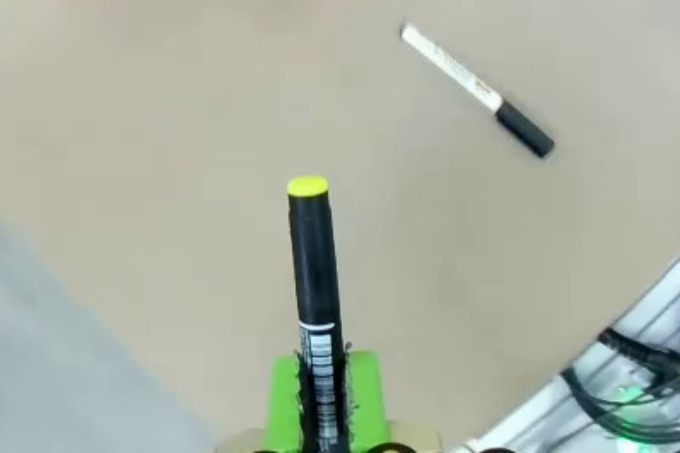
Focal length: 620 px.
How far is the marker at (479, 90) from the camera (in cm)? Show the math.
True span: about 13.9 cm
Edge pixels: (403, 25), (549, 151)
Span in pixels = sqrt((549 - 403)^2 + (151 - 25)^2) = 193 px
Depth = focal length * true span / span in pixels = 620 * 13.9 / 193 = 44.7 cm
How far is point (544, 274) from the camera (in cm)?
44.2
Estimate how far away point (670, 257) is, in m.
0.405
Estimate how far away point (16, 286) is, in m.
1.828
